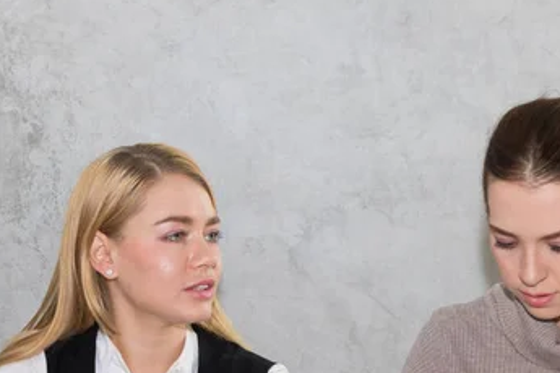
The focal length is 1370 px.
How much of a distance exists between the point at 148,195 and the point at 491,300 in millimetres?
601

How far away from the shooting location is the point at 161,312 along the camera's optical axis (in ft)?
7.43

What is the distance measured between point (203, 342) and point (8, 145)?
2.36 ft

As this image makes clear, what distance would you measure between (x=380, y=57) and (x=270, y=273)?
50cm

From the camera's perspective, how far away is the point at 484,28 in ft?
9.40

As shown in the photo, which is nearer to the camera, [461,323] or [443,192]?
[461,323]

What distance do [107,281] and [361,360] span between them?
0.67m

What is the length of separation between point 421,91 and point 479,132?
0.49ft

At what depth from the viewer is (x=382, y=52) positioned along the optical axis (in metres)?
2.85

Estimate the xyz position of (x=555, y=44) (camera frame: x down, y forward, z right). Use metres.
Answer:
(-0.30, 2.87, 0.58)

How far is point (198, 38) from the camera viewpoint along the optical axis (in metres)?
2.83

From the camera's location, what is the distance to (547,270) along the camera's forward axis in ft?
6.37

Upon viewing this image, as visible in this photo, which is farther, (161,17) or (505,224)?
(161,17)

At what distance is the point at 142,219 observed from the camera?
231 cm

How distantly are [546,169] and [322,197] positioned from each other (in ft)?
3.01

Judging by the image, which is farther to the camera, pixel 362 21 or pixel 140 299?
pixel 362 21

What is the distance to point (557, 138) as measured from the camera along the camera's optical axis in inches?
79.1

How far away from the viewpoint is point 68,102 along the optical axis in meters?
2.80

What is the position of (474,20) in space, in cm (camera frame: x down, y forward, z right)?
(-35, 287, 41)

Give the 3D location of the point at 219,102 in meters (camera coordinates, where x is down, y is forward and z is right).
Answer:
(-0.17, 2.83, -0.12)

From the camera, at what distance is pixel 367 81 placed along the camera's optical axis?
284cm
